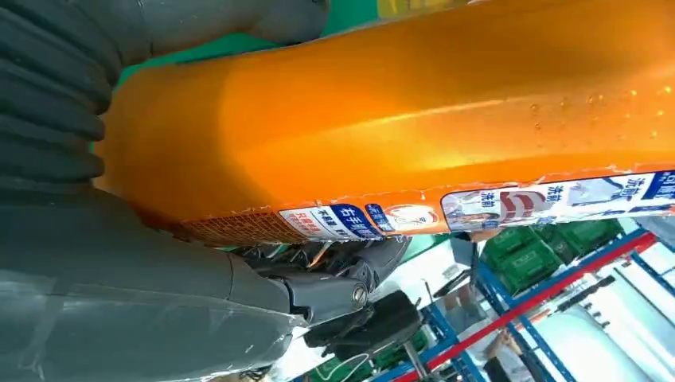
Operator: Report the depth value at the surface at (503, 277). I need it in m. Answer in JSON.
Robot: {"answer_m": 2.48}
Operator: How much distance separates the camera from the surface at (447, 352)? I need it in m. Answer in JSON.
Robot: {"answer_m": 2.22}
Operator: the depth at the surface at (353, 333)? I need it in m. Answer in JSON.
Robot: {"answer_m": 0.83}
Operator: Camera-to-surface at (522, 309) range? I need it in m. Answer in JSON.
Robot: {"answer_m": 2.27}
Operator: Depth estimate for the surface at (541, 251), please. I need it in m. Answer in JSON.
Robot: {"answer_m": 2.49}
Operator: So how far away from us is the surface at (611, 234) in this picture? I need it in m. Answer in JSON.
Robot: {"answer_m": 2.47}
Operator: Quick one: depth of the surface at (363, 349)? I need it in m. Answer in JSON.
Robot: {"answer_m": 0.89}
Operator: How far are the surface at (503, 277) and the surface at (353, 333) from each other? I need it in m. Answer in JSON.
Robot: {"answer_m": 2.03}
